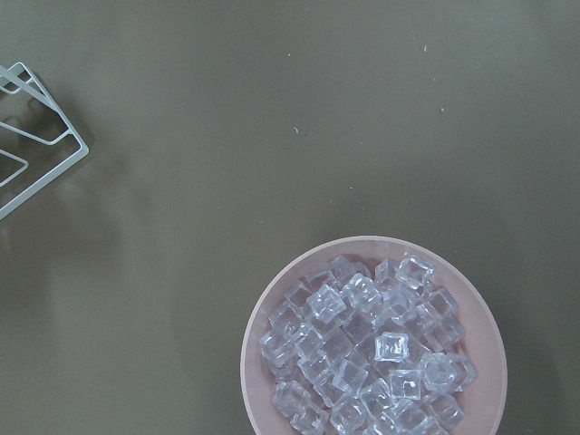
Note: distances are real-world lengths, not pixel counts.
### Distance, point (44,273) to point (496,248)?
459 mm

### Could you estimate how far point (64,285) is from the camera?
433 mm

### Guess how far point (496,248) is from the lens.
417 mm

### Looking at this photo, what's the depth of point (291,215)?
432 mm

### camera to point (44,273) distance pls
436 mm

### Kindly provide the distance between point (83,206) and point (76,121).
95 mm

